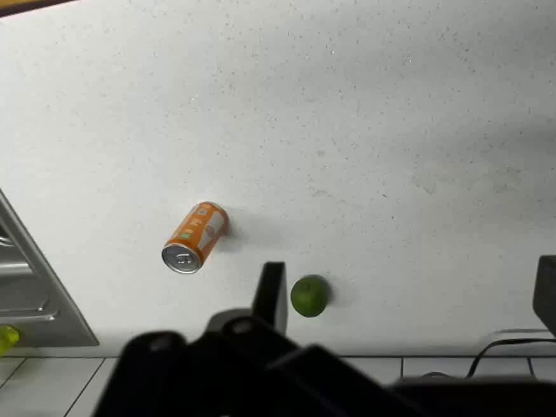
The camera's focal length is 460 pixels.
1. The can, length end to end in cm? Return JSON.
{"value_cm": 11.2}
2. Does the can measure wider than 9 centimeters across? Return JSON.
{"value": false}
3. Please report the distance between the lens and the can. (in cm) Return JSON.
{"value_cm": 63.1}
